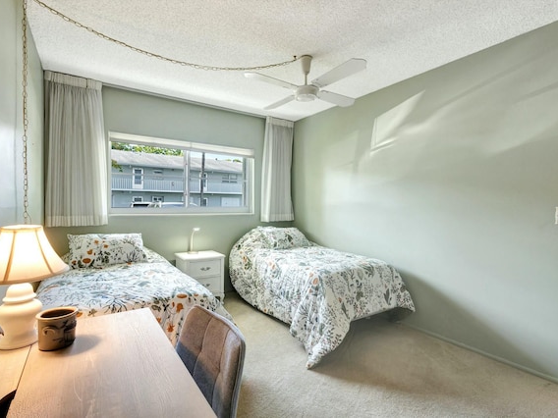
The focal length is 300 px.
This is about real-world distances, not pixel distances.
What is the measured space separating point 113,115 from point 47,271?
102 inches

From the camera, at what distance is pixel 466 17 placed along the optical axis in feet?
6.74

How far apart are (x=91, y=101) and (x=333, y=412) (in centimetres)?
343

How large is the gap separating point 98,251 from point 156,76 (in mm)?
1786

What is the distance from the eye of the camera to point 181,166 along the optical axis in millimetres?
3719

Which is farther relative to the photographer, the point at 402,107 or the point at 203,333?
the point at 402,107

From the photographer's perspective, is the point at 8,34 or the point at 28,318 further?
the point at 8,34

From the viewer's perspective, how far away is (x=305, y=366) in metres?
2.28

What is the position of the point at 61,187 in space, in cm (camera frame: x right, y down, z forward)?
(-213, -21, 286)

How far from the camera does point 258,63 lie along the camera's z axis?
2675mm

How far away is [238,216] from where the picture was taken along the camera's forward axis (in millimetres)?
4076

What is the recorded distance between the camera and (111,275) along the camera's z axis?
7.84 ft

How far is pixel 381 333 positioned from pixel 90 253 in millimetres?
2811

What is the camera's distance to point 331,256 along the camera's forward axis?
10.7ft

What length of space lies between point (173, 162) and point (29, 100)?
5.46 feet

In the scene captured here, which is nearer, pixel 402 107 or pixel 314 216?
pixel 402 107

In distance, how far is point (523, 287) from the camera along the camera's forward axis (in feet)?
7.64

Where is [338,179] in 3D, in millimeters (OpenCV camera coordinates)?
(740, -376, 3811)

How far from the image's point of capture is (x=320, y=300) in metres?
2.44

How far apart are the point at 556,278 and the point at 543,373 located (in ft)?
2.30

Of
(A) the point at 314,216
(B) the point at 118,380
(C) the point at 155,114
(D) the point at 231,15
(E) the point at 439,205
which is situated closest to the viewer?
(B) the point at 118,380

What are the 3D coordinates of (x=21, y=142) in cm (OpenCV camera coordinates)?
(-162, -42, 183)

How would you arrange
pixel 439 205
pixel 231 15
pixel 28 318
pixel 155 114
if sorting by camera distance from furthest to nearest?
pixel 155 114 > pixel 439 205 > pixel 231 15 > pixel 28 318
